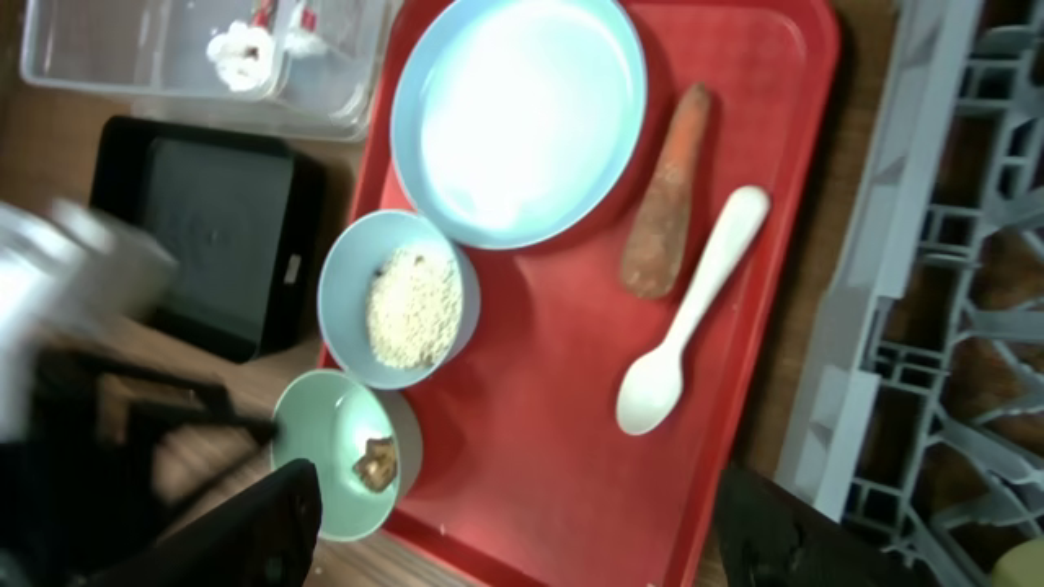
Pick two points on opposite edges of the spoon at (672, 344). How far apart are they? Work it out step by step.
Actual size ≈ 16.1 cm
Edge pixels: (628, 434), (752, 186)
Size in pixels = √((752 − 628)² + (434 − 186)²) = 277 px
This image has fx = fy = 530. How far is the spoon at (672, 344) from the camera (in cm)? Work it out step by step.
Depth = focal length × actual size ÷ size in pixels = 530 × 16.1 ÷ 277 = 30.8 cm
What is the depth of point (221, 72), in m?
0.455
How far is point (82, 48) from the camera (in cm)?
48.0
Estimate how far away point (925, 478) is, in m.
0.263
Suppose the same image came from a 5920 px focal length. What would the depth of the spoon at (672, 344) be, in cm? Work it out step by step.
Depth = focal length × actual size ÷ size in pixels = 5920 × 16.1 ÷ 277 = 344.1 cm
